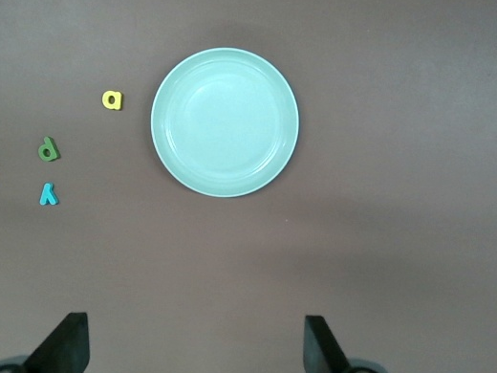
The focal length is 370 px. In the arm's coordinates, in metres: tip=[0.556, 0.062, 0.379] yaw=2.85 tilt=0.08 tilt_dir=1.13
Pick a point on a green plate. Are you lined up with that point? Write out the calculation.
Green plate: at (225, 123)
Going straight down, the gripper lands at: (216, 180)
Offset right in the image ~ 0.013 m
Offset up in the image ~ 0.079 m
Image right, in the arm's axes = (cos(yaw), sin(yaw)) = (cos(2.85), sin(2.85)) = (-0.958, 0.287)
Image up, in the arm's axes = (-sin(yaw), cos(yaw)) = (-0.287, -0.958)
Move = offset right * image right + offset up * image up = 0.013 * (-0.958, 0.287) + 0.079 * (-0.287, -0.958) = (-0.035, -0.072) m
Goal = tip + move = (0.556, 0.062) + (-0.035, -0.072) = (0.521, -0.010) m
Distance to move = sqrt((-0.035)**2 + (-0.072)**2) = 0.080 m
Lined up (within 0.02 m)? 0.080 >= 0.02, so no
